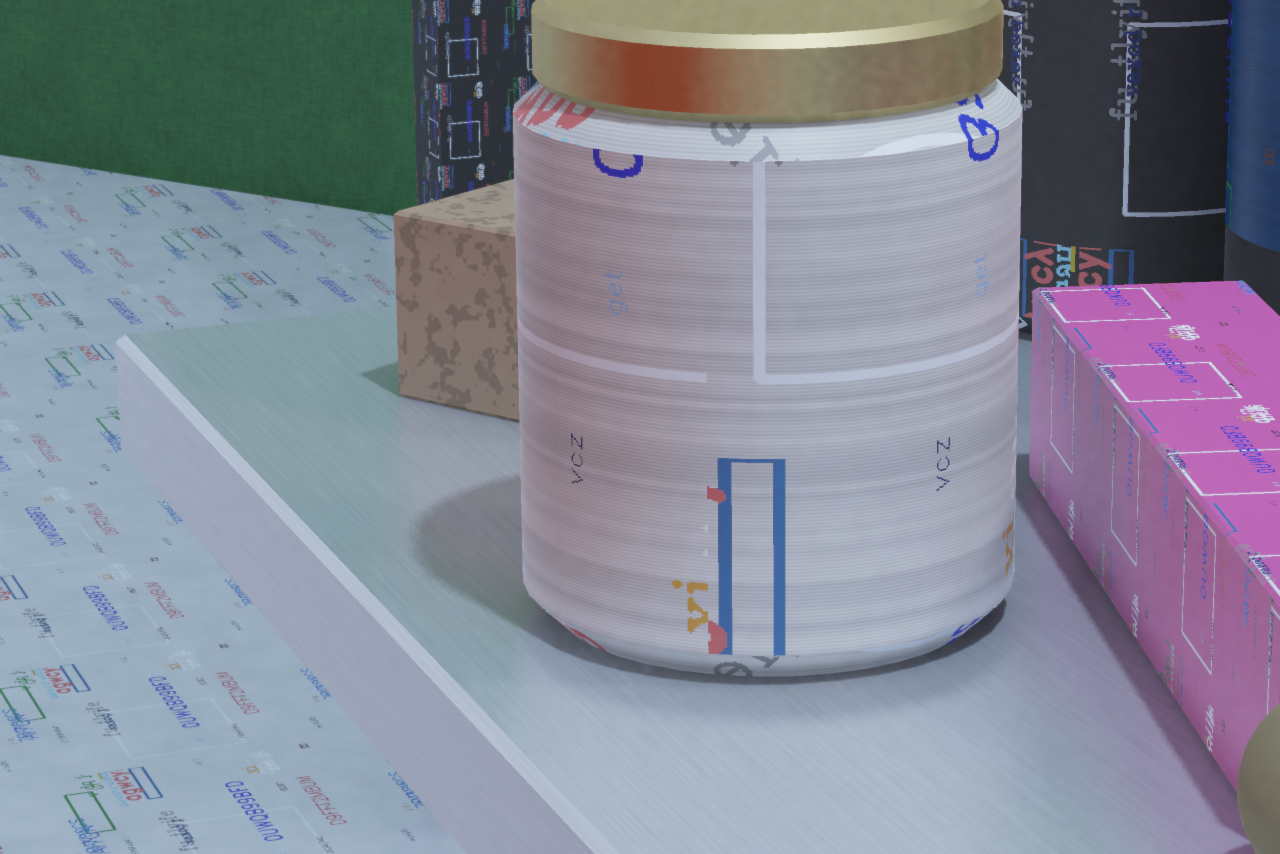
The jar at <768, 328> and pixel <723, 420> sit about 1.8 cm from each other.
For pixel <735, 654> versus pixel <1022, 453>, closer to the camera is pixel <735, 654>.
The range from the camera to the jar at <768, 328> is 62.2 cm.
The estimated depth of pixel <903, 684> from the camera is 64.2 cm.
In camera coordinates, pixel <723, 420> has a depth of 62.8 cm.
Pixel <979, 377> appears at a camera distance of 64.3 cm.
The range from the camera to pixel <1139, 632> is 65.7 cm.
